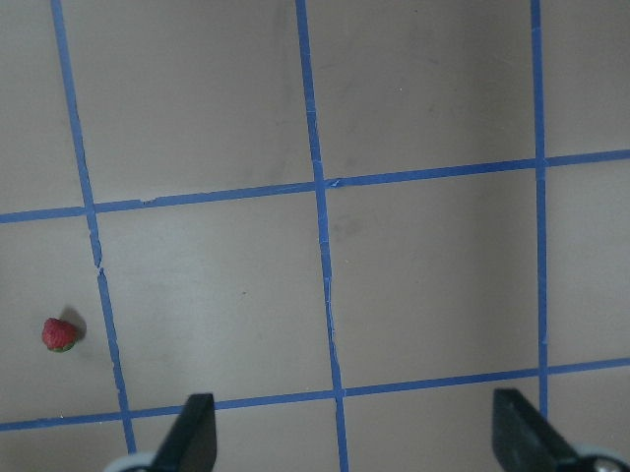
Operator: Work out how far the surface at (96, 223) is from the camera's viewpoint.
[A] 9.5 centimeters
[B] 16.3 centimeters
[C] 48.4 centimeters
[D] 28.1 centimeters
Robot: [C]
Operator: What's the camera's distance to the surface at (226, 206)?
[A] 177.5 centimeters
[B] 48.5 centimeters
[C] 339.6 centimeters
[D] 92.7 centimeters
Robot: [B]
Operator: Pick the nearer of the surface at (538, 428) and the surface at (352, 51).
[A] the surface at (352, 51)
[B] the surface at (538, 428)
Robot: [B]
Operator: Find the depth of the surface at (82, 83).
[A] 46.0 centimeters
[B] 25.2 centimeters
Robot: [A]
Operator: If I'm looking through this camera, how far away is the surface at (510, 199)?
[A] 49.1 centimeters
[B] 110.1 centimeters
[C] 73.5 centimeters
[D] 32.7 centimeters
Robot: [A]
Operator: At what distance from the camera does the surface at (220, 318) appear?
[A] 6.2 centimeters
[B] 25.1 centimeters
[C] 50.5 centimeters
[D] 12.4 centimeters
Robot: [C]
